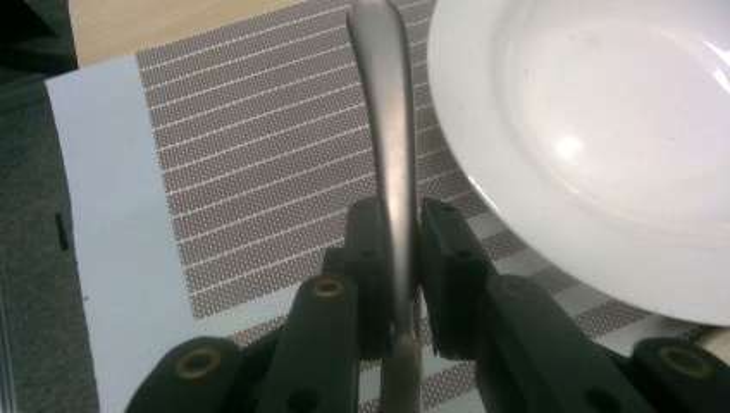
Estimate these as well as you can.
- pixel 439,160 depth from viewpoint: 19cm
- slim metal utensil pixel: 384,129
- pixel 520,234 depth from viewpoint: 14cm
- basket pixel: not visible
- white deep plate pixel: 603,129
